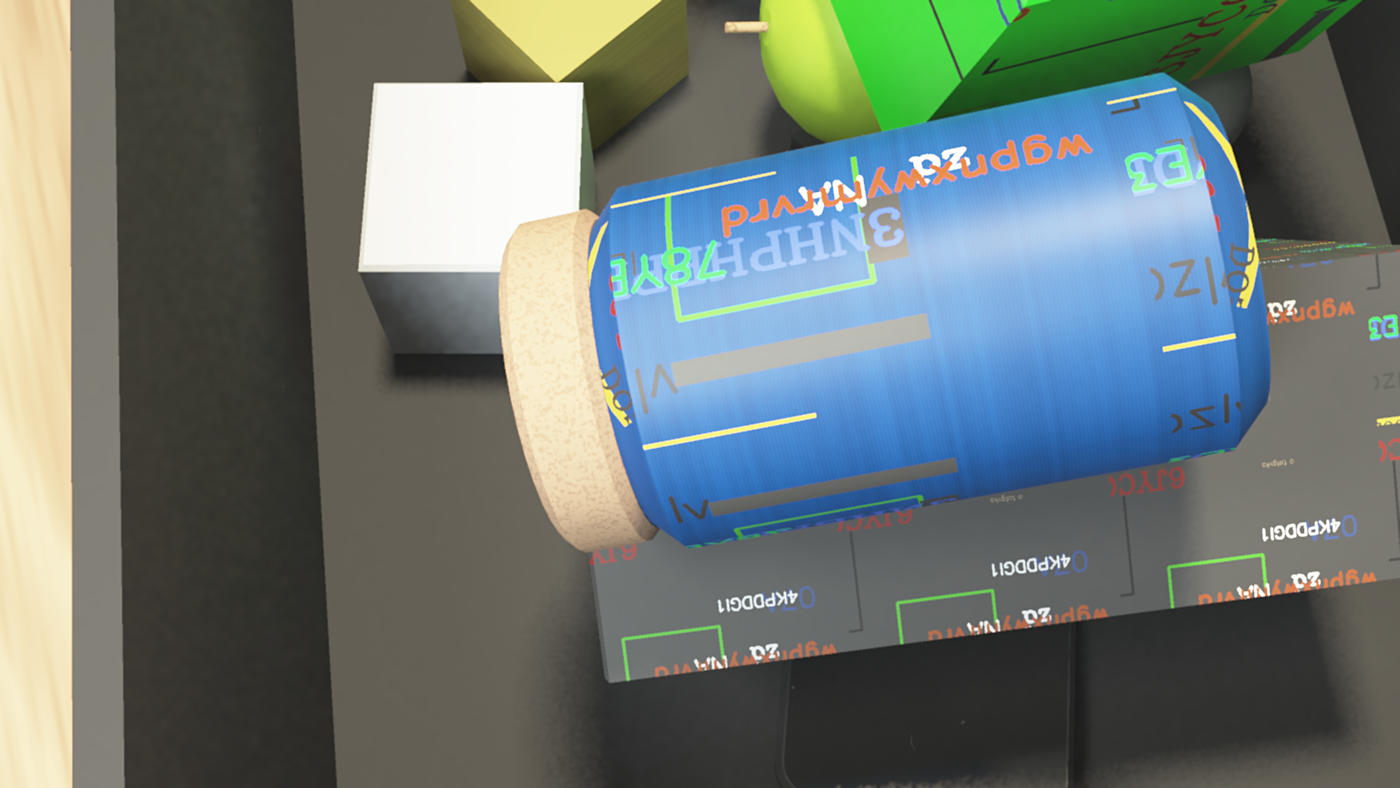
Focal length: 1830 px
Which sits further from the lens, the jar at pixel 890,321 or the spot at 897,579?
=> the spot at 897,579
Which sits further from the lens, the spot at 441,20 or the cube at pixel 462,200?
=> the spot at 441,20
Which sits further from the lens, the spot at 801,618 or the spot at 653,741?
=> the spot at 653,741
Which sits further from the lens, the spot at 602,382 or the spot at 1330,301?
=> the spot at 1330,301
